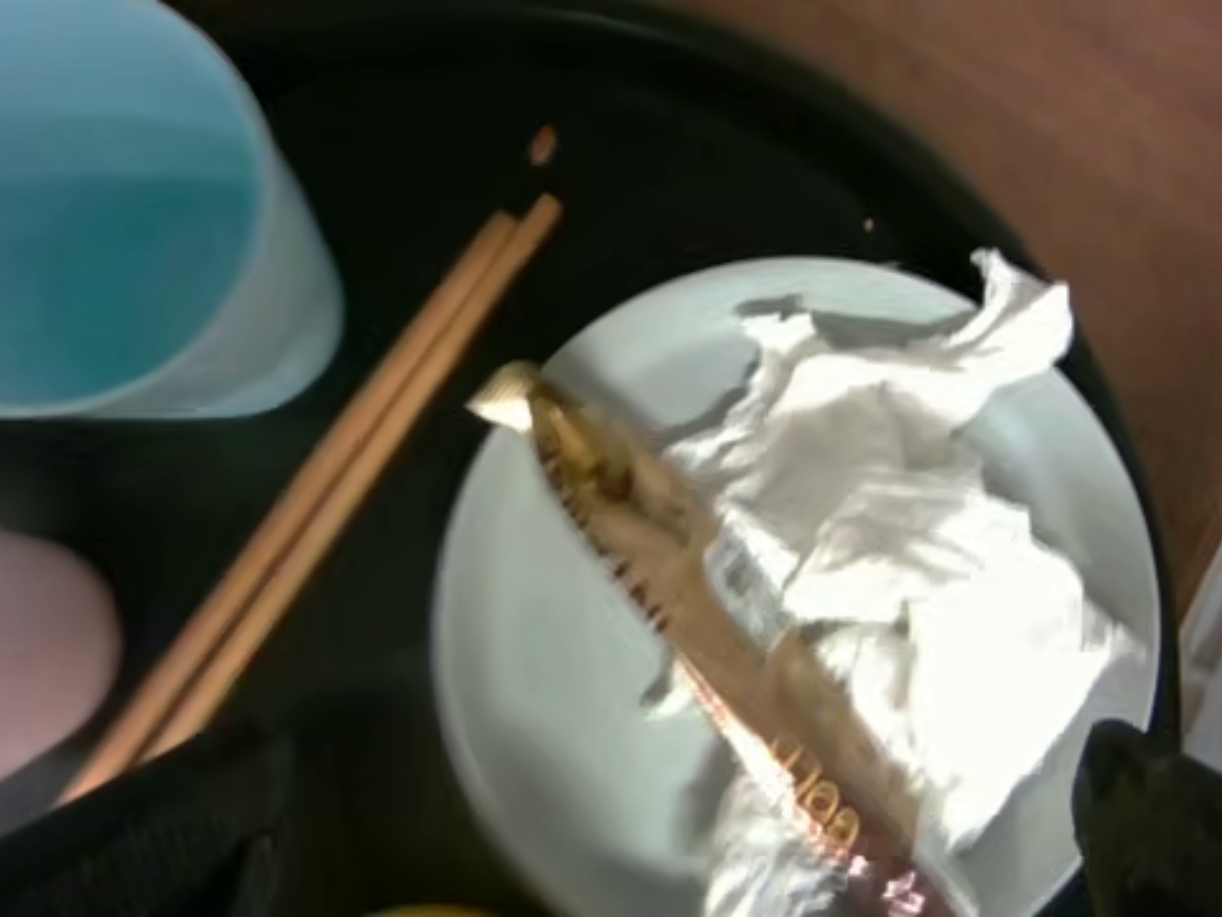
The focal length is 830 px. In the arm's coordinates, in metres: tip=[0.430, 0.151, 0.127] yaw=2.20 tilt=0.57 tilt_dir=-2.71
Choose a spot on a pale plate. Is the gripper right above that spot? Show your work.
Pale plate: pixel (518, 689)
Where the gripper would land: (615, 649)
Offset right in the picture ≈ -0.025 m
Offset up in the picture ≈ -0.010 m
Picture right, in the arm's axes = (cos(yaw), sin(yaw)) = (cos(2.20), sin(2.20)) = (-0.589, 0.808)
Picture up, in the arm's axes = (-sin(yaw), cos(yaw)) = (-0.808, -0.589)
Move = offset right · picture right + offset up · picture up = -0.025 · (-0.589, 0.808) + (-0.010) · (-0.808, -0.589) = (0.023, -0.014) m
New position = tip + move = (0.430, 0.151) + (0.023, -0.014) = (0.453, 0.137) m
Distance to move = √(0.023² + (-0.014)²) = 0.027 m
Lined up (within 0.02 m)? 0.027 ≥ 0.02, so no
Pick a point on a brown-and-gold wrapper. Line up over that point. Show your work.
Brown-and-gold wrapper: pixel (698, 648)
Where the gripper would land: (615, 649)
Offset right in the picture ≈ 0.017 m
Offset up in the picture ≈ 0.003 m
Picture right, in the arm's axes = (cos(yaw), sin(yaw)) = (cos(2.20), sin(2.20)) = (-0.589, 0.808)
Picture up, in the arm's axes = (-sin(yaw), cos(yaw)) = (-0.808, -0.589)
Move = offset right · picture right + offset up · picture up = 0.017 · (-0.589, 0.808) + 0.003 · (-0.808, -0.589) = (-0.012, 0.012) m
New position = tip + move = (0.430, 0.151) + (-0.012, 0.012) = (0.418, 0.163) m
Distance to move = √((-0.012)² + 0.012²) = 0.017 m
Lined up to begin with (within 0.02 m)? 0.017 < 0.02, so yes
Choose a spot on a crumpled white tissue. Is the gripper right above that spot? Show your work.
Crumpled white tissue: pixel (927, 551)
Where the gripper would land: (615, 649)
Offset right in the picture ≈ 0.067 m
Offset up in the picture ≈ 0.026 m
Picture right, in the arm's axes = (cos(yaw), sin(yaw)) = (cos(2.20), sin(2.20)) = (-0.589, 0.808)
Picture up, in the arm's axes = (-sin(yaw), cos(yaw)) = (-0.808, -0.589)
Move = offset right · picture right + offset up · picture up = 0.067 · (-0.589, 0.808) + 0.026 · (-0.808, -0.589) = (-0.060, 0.039) m
New position = tip + move = (0.430, 0.151) + (-0.060, 0.039) = (0.370, 0.190) m
Distance to move = √((-0.060)² + 0.039²) = 0.072 m
Lined up (within 0.02 m)? 0.072 ≥ 0.02, so no
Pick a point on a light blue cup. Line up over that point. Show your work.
Light blue cup: pixel (47, 207)
Where the gripper would land: (615, 649)
Offset right in the picture ≈ -0.122 m
Offset up in the picture ≈ 0.095 m
Picture right, in the arm's axes = (cos(yaw), sin(yaw)) = (cos(2.20), sin(2.20)) = (-0.589, 0.808)
Picture up, in the arm's axes = (-sin(yaw), cos(yaw)) = (-0.808, -0.589)
Move = offset right · picture right + offset up · picture up = -0.122 · (-0.589, 0.808) + 0.095 · (-0.808, -0.589) = (-0.005, -0.155) m
New position = tip + move = (0.430, 0.151) + (-0.005, -0.155) = (0.425, -0.004) m
Distance to move = √((-0.005)² + (-0.155)²) = 0.155 m
Lined up to begin with (within 0.02 m)? 0.155 ≥ 0.02, so no
